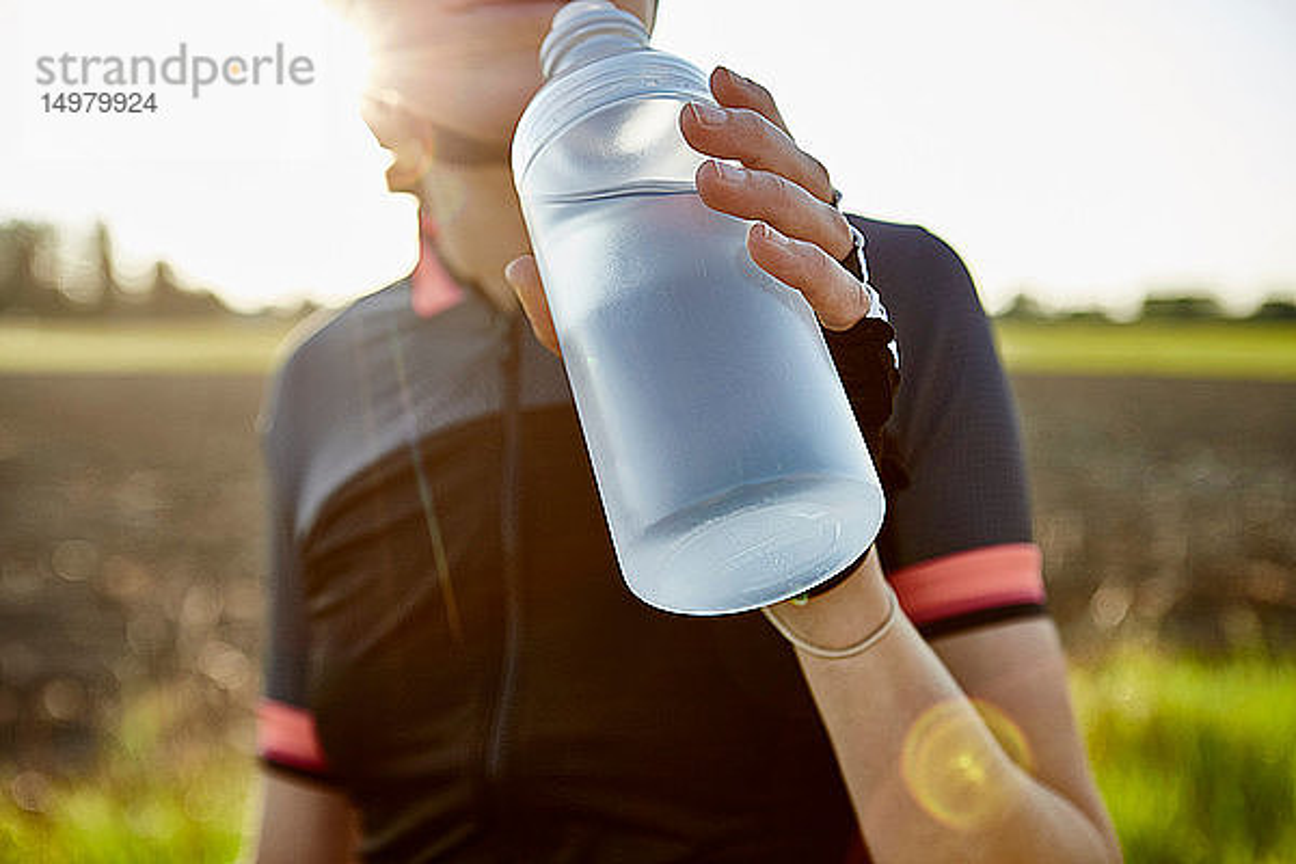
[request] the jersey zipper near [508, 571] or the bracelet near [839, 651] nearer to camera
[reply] bracelet
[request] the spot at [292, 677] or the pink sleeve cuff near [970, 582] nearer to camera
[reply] pink sleeve cuff near [970, 582]
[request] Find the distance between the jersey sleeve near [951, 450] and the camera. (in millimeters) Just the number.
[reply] 906
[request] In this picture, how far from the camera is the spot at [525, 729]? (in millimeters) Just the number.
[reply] 1003
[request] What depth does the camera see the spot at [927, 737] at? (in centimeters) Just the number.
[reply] 82.8
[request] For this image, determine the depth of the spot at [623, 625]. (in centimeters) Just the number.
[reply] 100.3
